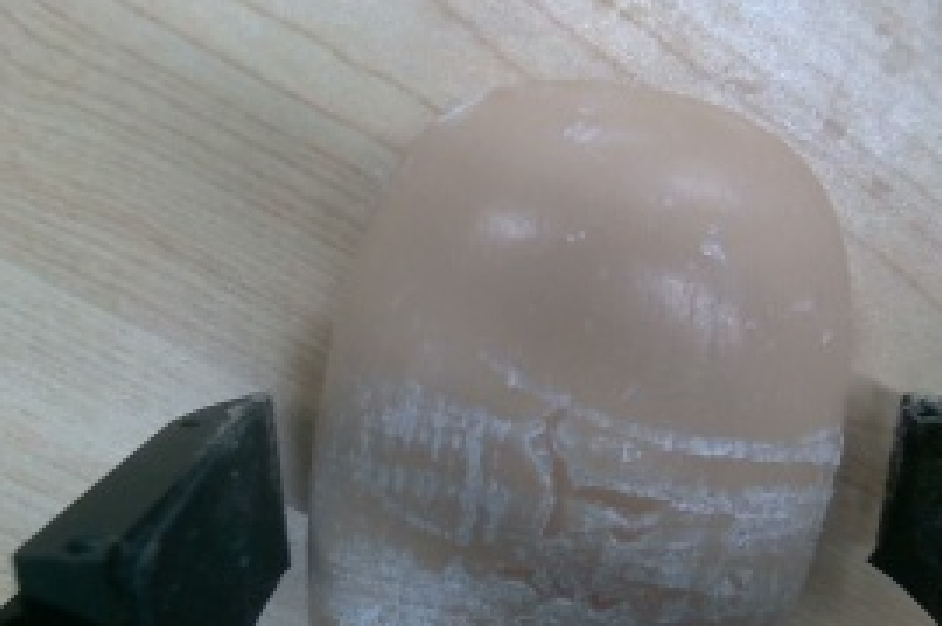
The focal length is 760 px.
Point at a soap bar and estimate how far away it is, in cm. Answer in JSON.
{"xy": [583, 449], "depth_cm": 7.3}
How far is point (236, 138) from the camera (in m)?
0.092
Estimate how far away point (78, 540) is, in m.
0.060
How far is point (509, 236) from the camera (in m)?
0.071
